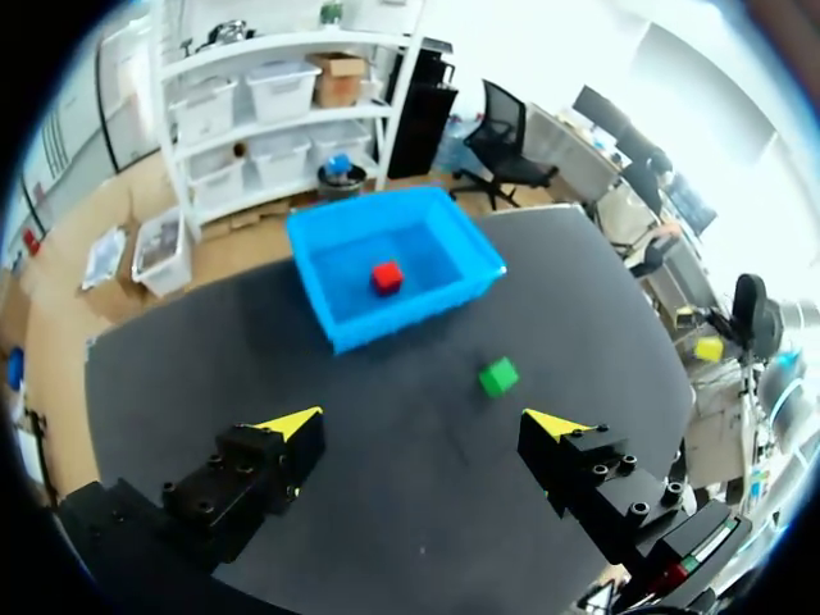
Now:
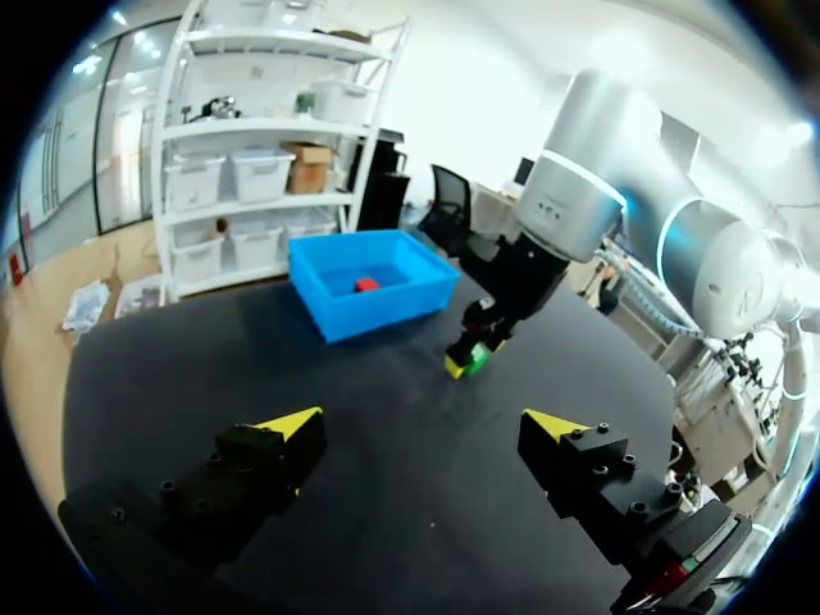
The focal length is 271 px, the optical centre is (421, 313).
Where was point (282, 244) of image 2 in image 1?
[310, 158]
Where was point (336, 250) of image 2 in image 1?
[350, 218]
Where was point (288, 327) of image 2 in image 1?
[293, 331]
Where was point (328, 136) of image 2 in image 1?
[362, 45]
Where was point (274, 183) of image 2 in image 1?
[298, 100]
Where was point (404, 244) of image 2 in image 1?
[440, 208]
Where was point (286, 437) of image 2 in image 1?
on the gripper
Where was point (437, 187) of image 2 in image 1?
[488, 103]
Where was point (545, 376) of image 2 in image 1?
[574, 393]
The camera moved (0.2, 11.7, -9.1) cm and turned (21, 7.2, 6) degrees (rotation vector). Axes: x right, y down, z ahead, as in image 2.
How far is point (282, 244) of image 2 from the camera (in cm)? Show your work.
In image 1: (310, 158)
Lens distortion: too large to triangulate
Estimated depth: about 137.0 cm
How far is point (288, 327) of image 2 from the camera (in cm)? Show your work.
In image 1: (293, 331)
Lens distortion: too large to triangulate
Estimated depth: about 32.9 cm
